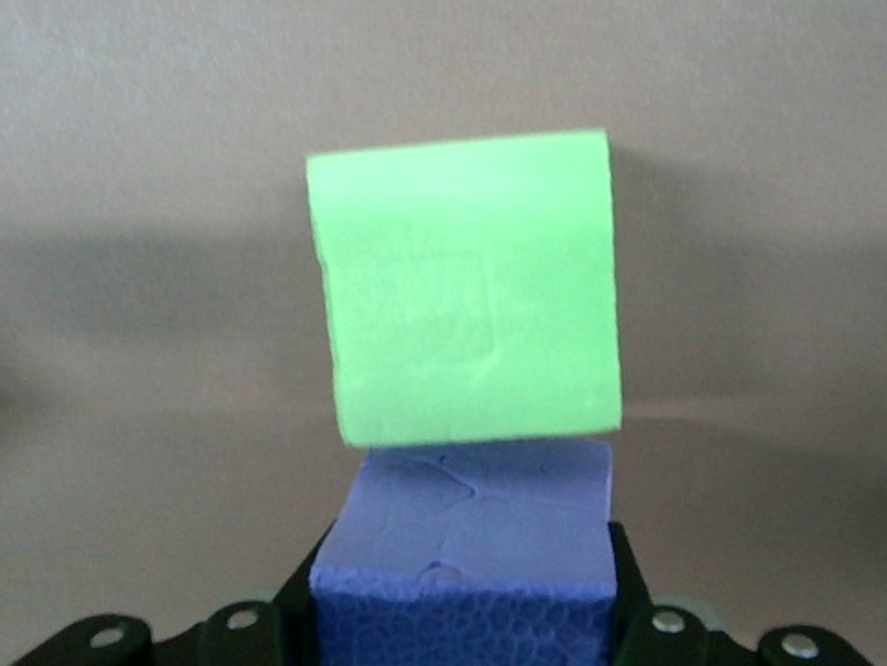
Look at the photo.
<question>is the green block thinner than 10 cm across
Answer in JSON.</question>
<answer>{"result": true}</answer>
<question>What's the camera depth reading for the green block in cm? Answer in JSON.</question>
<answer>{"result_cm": 13.7}</answer>
